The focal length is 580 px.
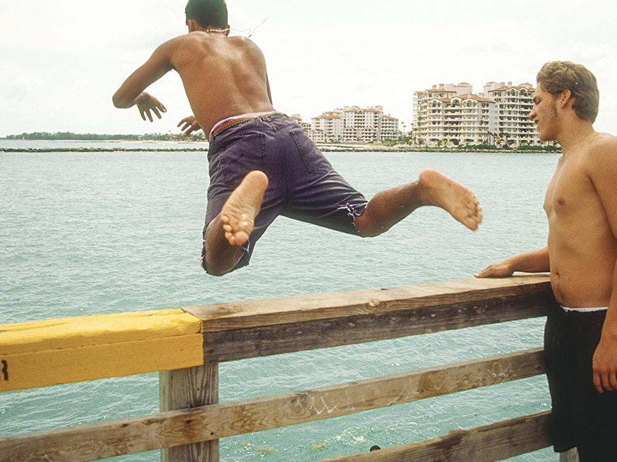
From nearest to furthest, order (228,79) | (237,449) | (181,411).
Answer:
(181,411) < (228,79) < (237,449)

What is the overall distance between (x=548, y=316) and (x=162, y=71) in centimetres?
207

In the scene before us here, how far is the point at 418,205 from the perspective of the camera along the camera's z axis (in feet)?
8.31

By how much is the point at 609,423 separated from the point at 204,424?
5.09 feet

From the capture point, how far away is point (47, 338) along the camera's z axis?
1.56 metres

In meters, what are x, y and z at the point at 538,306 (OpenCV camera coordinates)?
(0.98, 0.32, 2.48)

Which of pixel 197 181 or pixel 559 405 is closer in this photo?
pixel 559 405

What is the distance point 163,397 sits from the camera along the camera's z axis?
1.82 metres

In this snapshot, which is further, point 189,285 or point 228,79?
point 189,285

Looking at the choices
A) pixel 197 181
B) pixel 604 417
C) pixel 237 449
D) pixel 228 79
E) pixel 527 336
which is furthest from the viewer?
pixel 197 181

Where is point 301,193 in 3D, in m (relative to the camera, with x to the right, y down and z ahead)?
(-0.03, -0.17, 2.65)

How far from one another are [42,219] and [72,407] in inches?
1116

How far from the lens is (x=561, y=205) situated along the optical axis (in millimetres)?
2376

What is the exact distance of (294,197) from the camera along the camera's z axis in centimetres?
267

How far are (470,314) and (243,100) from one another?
1376mm

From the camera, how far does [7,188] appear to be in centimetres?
5639

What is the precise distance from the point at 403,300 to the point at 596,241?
840mm

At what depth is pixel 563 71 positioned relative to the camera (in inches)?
92.9

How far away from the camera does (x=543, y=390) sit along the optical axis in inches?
361

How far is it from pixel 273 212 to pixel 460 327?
928 mm

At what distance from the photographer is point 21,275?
759 inches

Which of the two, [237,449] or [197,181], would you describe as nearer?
[237,449]

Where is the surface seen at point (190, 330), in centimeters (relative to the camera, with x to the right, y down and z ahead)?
(-35, 30, 173)
